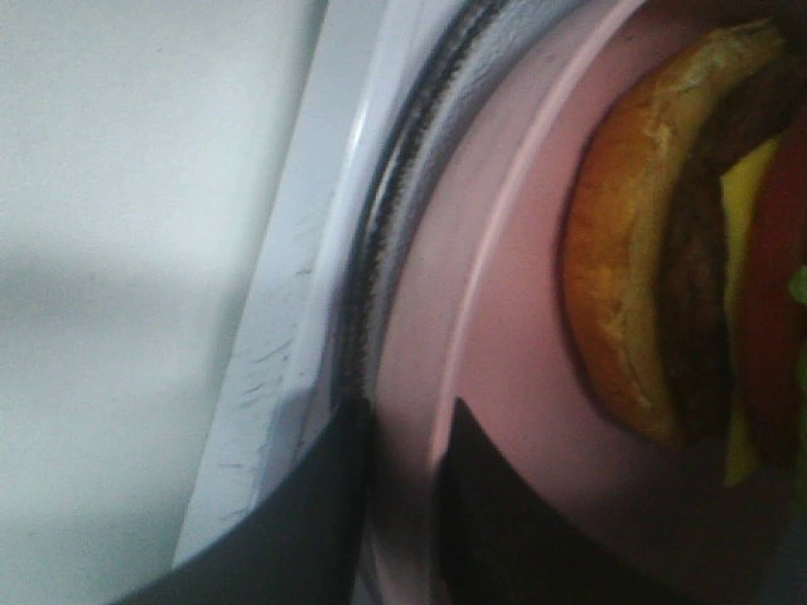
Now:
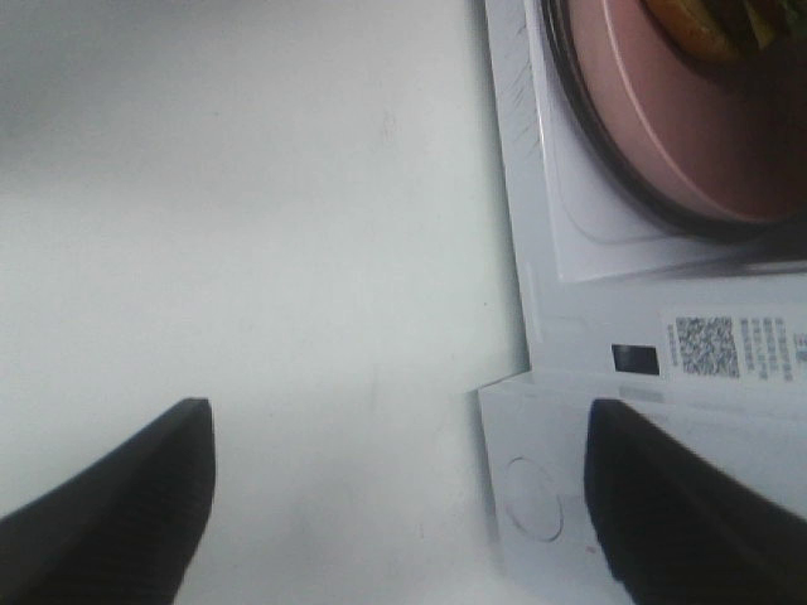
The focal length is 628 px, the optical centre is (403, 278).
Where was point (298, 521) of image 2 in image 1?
out of view
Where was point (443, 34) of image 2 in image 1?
[192, 202]
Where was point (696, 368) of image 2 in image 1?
out of view
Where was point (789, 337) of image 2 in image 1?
out of view
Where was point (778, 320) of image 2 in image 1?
out of view
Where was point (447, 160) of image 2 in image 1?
[100, 442]
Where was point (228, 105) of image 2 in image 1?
out of view
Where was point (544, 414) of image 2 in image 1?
out of view
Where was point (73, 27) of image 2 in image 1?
out of view
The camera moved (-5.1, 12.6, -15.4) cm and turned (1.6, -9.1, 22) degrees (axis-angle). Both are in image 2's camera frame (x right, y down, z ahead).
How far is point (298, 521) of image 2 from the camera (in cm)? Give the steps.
Match in image 1: out of view, so can't triangulate
Depth ≈ 27.0 cm
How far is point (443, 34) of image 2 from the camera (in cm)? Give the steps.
Match in image 1: (192, 202)
Lens distortion: small
With the camera's turn undone = (192, 202) rotated by (-1.6, 9.1, -22) degrees = (287, 285)
Parallax in y = 285 − 34 = 251 px
Pixels from centre = 285 − 278 = 7 px
Depth = (focal length × move down − pixels from centre × move ahead) ÷ parallax = (628 × 12.6 − 7 × (-15.4)) ÷ 251 = (7912.8 − (-107.8)) ÷ 251 = 8020.6 ÷ 251 = 32.0 cm
